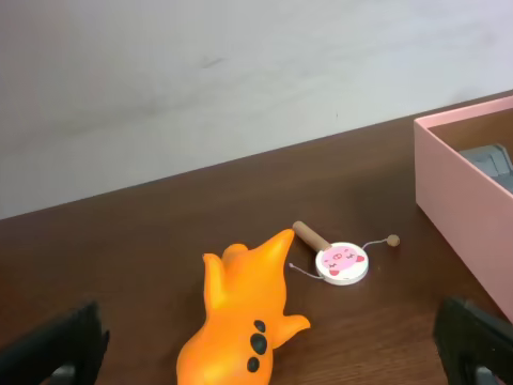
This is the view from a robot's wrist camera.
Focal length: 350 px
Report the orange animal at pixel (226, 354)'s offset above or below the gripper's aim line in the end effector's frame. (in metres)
down 0.109 metres
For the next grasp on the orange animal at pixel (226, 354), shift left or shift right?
left
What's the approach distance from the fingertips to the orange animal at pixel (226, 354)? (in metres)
approx. 0.076 metres
